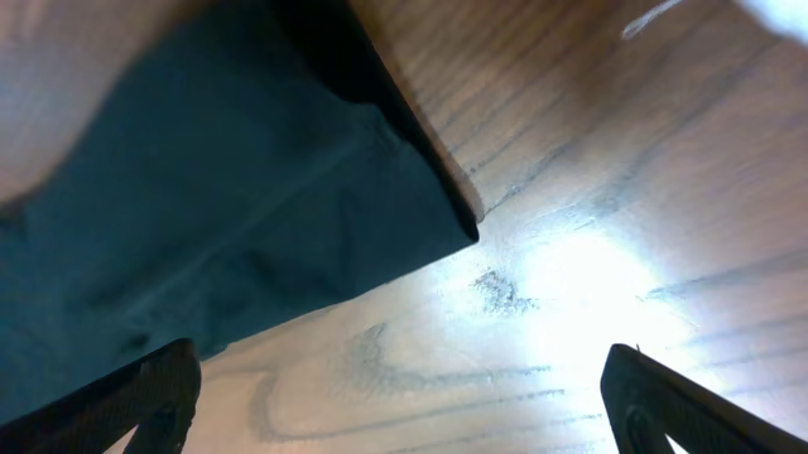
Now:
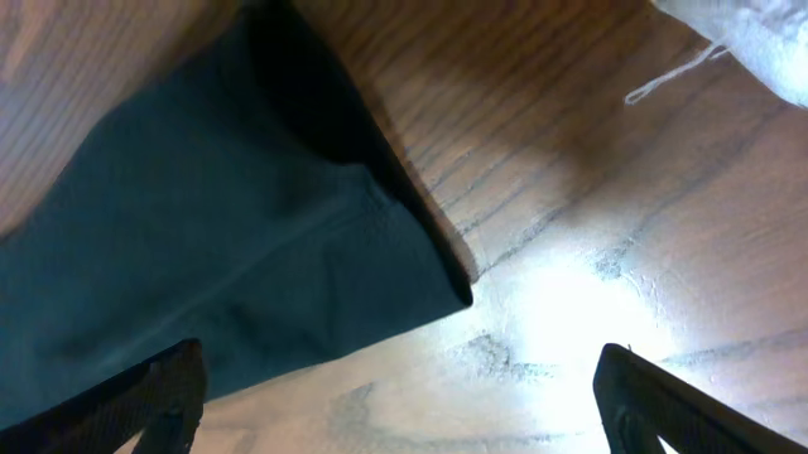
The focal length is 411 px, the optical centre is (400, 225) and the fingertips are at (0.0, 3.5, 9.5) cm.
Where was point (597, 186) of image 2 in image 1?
[597, 123]
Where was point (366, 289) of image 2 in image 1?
[378, 230]
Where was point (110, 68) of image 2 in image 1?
[128, 24]
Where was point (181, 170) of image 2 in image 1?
[198, 119]
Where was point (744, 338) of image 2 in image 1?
[732, 267]
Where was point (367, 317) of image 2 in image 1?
[380, 257]
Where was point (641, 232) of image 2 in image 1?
[639, 167]
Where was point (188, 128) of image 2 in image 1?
[206, 77]
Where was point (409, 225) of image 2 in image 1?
[419, 166]
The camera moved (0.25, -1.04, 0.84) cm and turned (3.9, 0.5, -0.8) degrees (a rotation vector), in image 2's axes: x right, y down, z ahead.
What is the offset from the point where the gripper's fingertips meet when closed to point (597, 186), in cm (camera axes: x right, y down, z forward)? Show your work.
Match in image 1: (597, 123)
Lens distortion: small
With the camera's turn undone = (597, 123) rotated by (-3.9, -0.5, 0.8) degrees = (591, 155)
Shift in y = 155 - 186 = -31 px
Pixels from centre = 155 - 225 = -70 px
Depth = (focal length * move down - pixels from centre * move ahead) / shift = (411 * (-1.04) - (-70) * 0.84) / (-31) = (-427.44 - (-58.8)) / (-31) = -368.64 / (-31) = 11.9 cm
Right of the camera = (x - centre x) * depth / focal length = (597 - 400) * 11.9 / 411 = 5.7 cm
Down from the camera = (y - centre y) * depth / focal length = (186 - 225) * 11.9 / 411 = -1.1 cm
Offset = (right, down, depth) - fingertips = (5.7, -1.1, 11.9) - (0.0, 3.5, 9.5) = (5.7, -4.6, 2.4) cm
Between the fingers? no
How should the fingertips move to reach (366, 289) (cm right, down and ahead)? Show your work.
Match in image 1: (378, 230)
Lens distortion: small
With the camera's turn undone = (378, 230) rotated by (-3.9, -0.5, 0.8) degrees = (374, 258)
Shift in y = 258 - 289 = -31 px
Pixels from centre = 258 - 225 = 33 px
Depth = (focal length * move down - pixels from centre * move ahead) / shift = (411 * (-1.04) - 33 * 0.84) / (-31) = (-427.44 - 27.72) / (-31) = -455.16 / (-31) = 14.7 cm
Right of the camera = (x - centre x) * depth / focal length = (366 - 400) * 14.7 / 411 = -1.2 cm
Down from the camera = (y - centre y) * depth / focal length = (289 - 225) * 14.7 / 411 = 2.3 cm
Offset = (right, down, depth) - fingertips = (-1.2, 2.3, 14.7) - (0.0, 3.5, 9.5) = (-1.2, -1.2, 5.2) cm
Between the fingers? no
